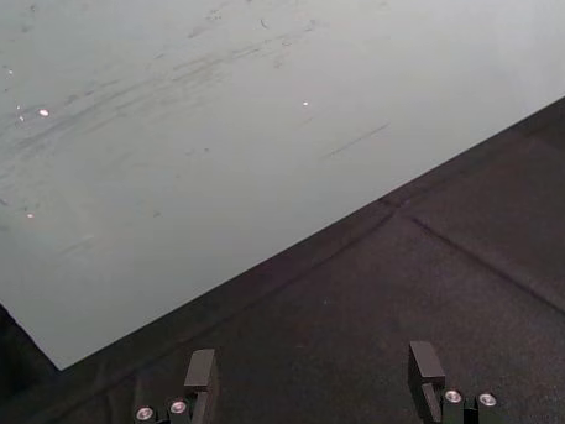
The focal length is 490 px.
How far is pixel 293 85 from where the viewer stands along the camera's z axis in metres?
0.69

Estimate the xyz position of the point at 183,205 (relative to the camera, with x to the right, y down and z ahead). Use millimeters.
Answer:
(-143, -10, 717)

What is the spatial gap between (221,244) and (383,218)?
28.9 cm

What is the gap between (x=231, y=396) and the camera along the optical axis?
16.56 inches

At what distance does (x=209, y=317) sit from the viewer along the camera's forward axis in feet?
1.77

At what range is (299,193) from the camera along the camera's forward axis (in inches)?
29.92

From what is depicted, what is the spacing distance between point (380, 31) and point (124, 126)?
1.271 ft

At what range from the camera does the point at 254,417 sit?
39.2 centimetres

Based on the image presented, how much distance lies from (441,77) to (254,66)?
1.001 feet

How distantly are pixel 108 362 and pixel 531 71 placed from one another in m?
0.78

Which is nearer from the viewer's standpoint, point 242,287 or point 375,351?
point 375,351

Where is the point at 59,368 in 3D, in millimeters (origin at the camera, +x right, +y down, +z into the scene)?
(-330, 232, 749)

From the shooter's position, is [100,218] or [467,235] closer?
[467,235]

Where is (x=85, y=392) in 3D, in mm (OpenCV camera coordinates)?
(-202, 185, 521)

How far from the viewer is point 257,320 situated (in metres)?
0.50

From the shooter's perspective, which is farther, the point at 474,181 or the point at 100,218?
the point at 100,218

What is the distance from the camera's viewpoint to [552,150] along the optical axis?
0.50m

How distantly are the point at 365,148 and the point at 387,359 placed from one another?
1.445 feet

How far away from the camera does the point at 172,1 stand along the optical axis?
0.61 metres

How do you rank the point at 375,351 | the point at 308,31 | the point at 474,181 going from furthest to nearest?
the point at 308,31, the point at 474,181, the point at 375,351

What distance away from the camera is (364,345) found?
0.40 metres

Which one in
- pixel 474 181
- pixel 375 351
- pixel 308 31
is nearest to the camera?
pixel 375 351

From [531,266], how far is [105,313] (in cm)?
59.5
